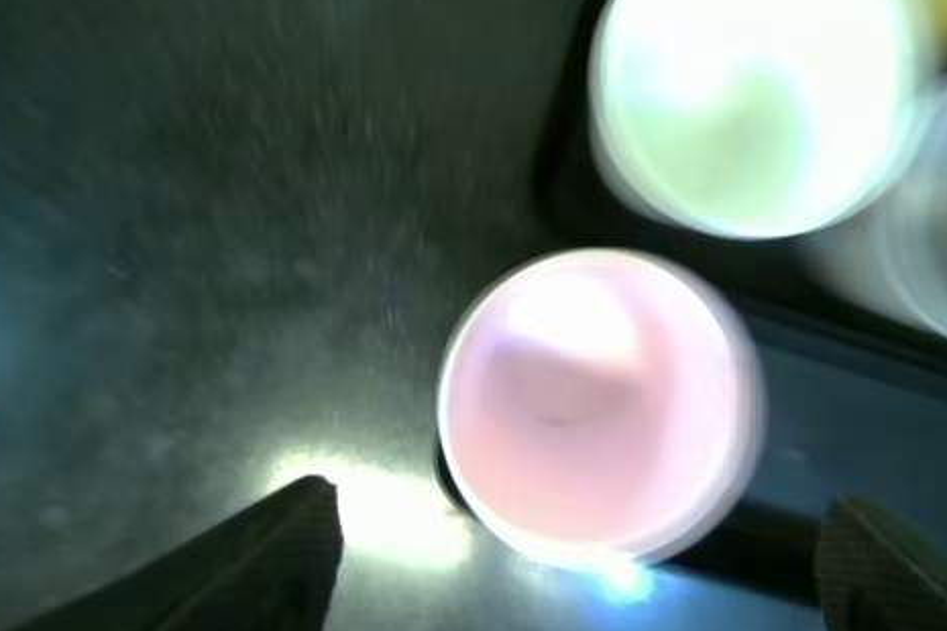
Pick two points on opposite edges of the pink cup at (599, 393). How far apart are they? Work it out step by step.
True size ≈ 8.3 cm
Opposite edges: (599, 249), (599, 566)
Size in pixels = 566 - 249 = 317 px
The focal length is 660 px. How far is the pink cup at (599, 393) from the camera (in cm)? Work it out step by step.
Depth = focal length * true size / size in pixels = 660 * 8.3 / 317 = 17.3 cm
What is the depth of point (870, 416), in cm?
26.6
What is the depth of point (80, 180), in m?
0.246
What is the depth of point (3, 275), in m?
0.245
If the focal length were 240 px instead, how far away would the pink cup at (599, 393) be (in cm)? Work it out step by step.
Depth = focal length * true size / size in pixels = 240 * 8.3 / 317 = 6.3 cm
